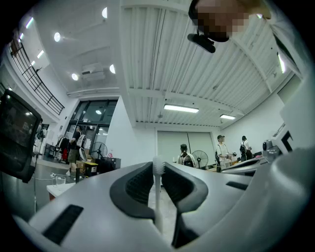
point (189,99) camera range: 2.19 m
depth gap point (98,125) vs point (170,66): 2.31 m
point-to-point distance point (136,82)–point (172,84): 1.01 m
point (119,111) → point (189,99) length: 3.66 m
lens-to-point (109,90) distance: 4.30 m
